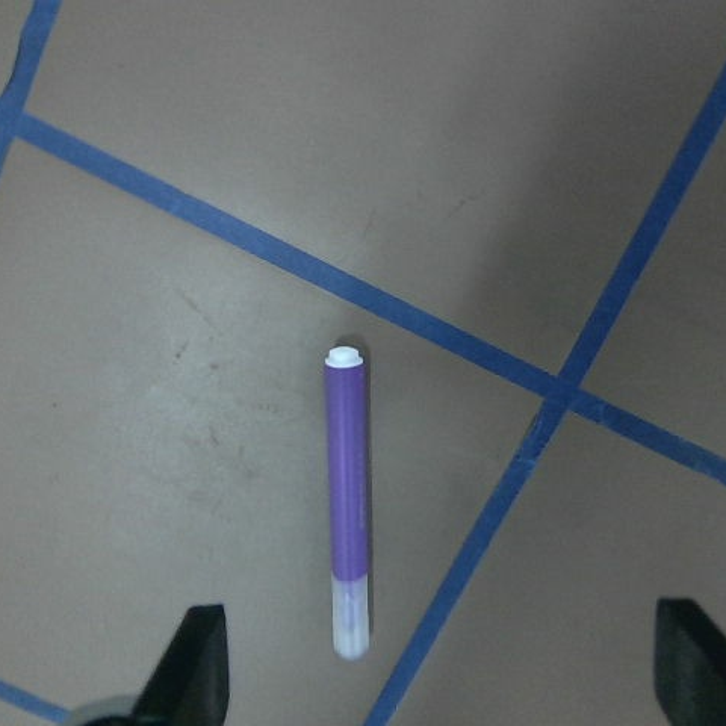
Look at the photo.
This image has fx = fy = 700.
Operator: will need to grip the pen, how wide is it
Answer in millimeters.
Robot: 17
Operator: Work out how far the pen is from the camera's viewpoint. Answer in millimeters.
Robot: 289
